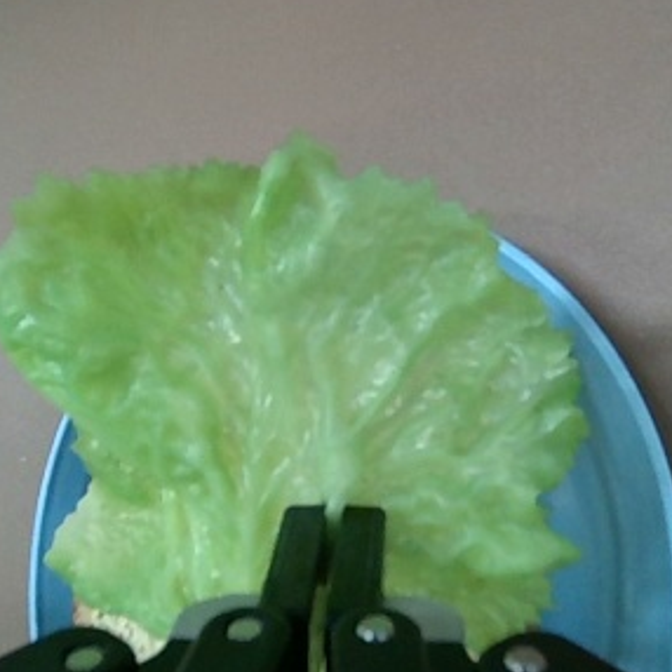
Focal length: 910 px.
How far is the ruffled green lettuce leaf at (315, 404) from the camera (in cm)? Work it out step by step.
Physical size ≈ 9.2 cm
Edge pixels: (77, 445), (575, 360)
Size in pixels = √((575 - 77)² + (445 - 360)²) = 505 px
Distance = focal length · physical size / size in pixels = 910 · 9.2 / 505 = 16.6 cm
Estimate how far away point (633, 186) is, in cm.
24.8
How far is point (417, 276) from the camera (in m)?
0.155
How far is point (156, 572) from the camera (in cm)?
16.0
